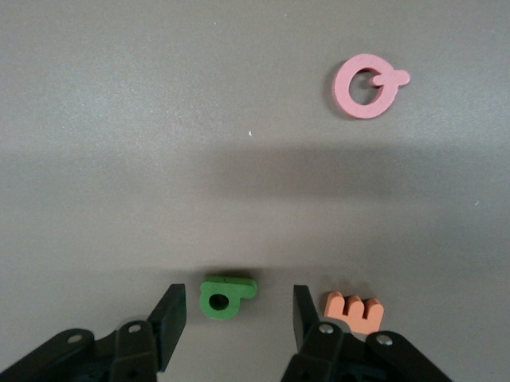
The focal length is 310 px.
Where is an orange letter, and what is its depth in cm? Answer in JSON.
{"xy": [352, 309], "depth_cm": 18.1}
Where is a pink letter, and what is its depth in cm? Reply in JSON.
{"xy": [366, 84], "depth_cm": 16.7}
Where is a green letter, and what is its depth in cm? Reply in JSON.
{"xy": [225, 295], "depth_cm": 18.7}
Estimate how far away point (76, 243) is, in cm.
18.3
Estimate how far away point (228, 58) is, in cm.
16.6
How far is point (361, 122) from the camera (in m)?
0.171
